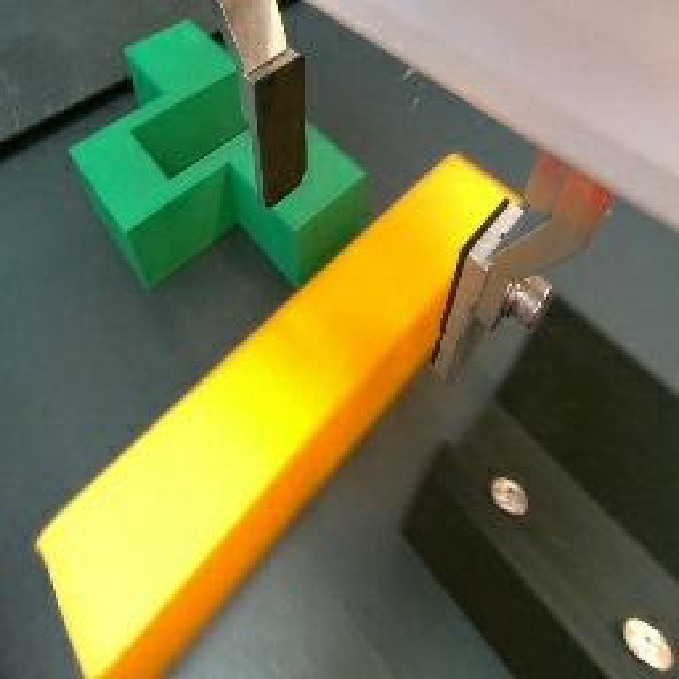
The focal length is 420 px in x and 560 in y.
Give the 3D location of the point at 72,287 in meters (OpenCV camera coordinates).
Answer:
(-0.129, -0.020, 0.205)

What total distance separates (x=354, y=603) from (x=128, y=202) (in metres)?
0.16

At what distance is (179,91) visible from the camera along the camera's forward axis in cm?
22.9

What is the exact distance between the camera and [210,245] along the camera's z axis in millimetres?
219

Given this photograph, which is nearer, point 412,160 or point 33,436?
point 33,436

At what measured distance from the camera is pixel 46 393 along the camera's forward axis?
178mm

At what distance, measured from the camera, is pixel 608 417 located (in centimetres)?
15.0

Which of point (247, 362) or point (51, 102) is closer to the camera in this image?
point (247, 362)

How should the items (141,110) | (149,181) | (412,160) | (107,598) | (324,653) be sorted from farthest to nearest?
1. (412,160)
2. (141,110)
3. (149,181)
4. (324,653)
5. (107,598)

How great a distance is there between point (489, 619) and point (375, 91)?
25.2cm

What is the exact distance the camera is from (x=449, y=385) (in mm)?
183

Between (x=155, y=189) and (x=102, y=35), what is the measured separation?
0.14 meters

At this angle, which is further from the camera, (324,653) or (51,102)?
(51,102)

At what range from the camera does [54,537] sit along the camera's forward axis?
0.381 ft

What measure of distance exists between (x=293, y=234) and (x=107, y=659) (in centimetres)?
13.1

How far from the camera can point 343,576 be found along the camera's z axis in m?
0.15

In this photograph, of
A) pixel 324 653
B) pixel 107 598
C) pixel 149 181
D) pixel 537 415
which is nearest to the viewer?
pixel 107 598

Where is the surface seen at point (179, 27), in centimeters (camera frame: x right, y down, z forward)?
(-9.6, -14.8, 25.8)

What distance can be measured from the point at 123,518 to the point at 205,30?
0.939 feet

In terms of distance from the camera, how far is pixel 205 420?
13.3cm

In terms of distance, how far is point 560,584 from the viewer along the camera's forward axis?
101 mm

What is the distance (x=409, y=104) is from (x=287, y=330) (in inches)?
7.40

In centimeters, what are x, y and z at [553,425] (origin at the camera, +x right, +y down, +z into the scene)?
(8.6, 2.4, 16.0)
